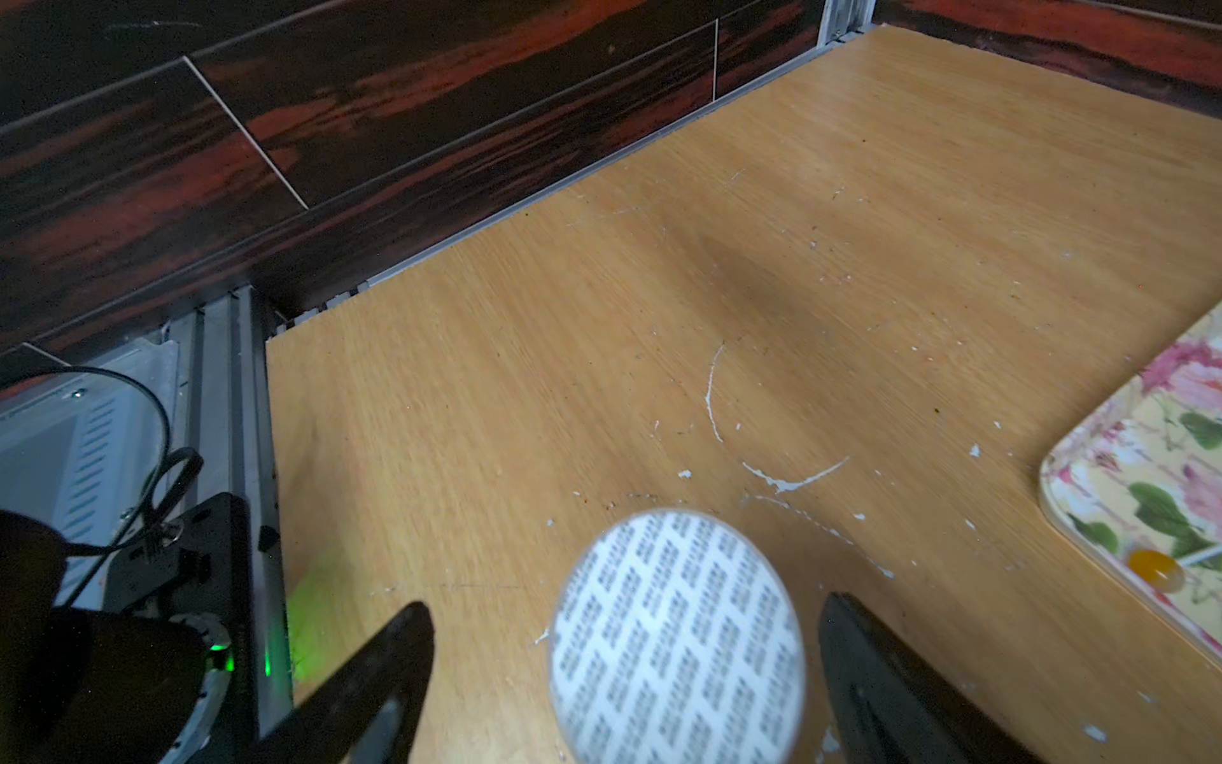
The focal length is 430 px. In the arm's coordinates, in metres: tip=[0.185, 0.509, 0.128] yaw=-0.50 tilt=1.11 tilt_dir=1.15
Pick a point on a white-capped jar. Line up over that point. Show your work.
White-capped jar: at (676, 635)
Going straight down, the gripper lands at: (621, 622)
Gap right in the picture ≈ 0.012 m
Gap up in the picture ≈ -0.003 m
Picture right, in the arm's axes = (cos(yaw), sin(yaw)) = (cos(-0.50), sin(-0.50)) = (0.878, -0.479)
Picture up, in the arm's axes = (-sin(yaw), cos(yaw)) = (0.479, 0.878)
Move = gap right * picture right + gap up * picture up = 0.012 * (0.878, -0.479) + (-0.003) * (0.479, 0.878) = (0.009, -0.008) m
New position = tip + move = (0.185, 0.509) + (0.009, -0.008) = (0.194, 0.501) m
Distance to move = sqrt(0.009^2 + (-0.008)^2) = 0.012 m
Already lined up (within 0.02 m)? 0.012 < 0.02, so yes
